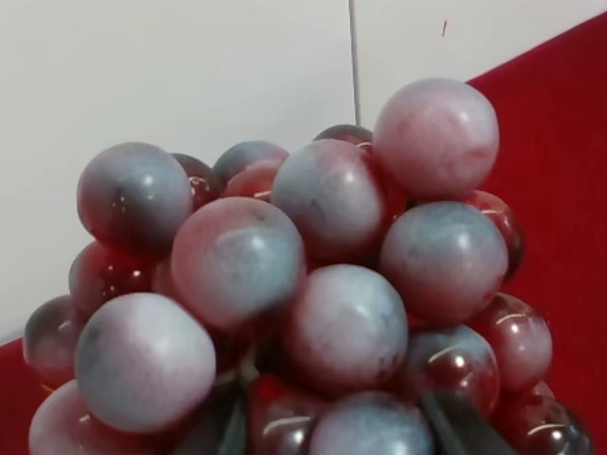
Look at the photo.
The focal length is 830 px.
<question>Depth check: which is nearer the camera, the grapes at (321, 299) or the spot at pixel (30, 237)?</question>
<answer>The grapes at (321, 299)</answer>
<question>is the camera less than 200 millimetres away from the spot at pixel (398, 186)</question>
<answer>Yes</answer>
<question>210 millimetres: is the spot at pixel (454, 298) farther than that from the camera?</question>
<answer>No</answer>
<question>Say the depth of the spot at pixel (572, 366). Use mm. A rough figure will do. Say it as you would aloud.</question>
<answer>Four hundred thirty-two millimetres</answer>
<question>Which is the more faraway one, the spot at pixel (455, 150) or the spot at pixel (558, 256)?</question>
<answer>The spot at pixel (558, 256)</answer>
